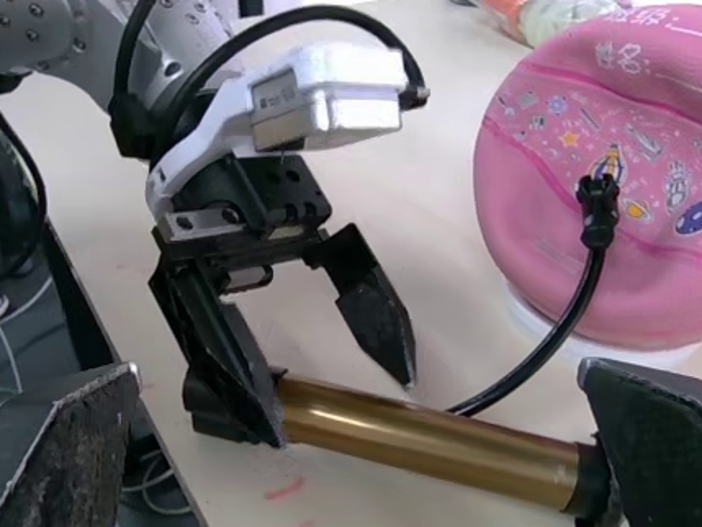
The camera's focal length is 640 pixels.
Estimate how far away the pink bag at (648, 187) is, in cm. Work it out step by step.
True size ≈ 16.5 cm
Edges: (648, 9), (648, 349)
Size in pixels = 349 - 9 = 340 px
Depth = focal length × true size / size in pixels = 640 × 16.5 / 340 = 31.1 cm
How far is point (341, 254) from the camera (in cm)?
29.0
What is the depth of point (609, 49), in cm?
31.6
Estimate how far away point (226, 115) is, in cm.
22.2
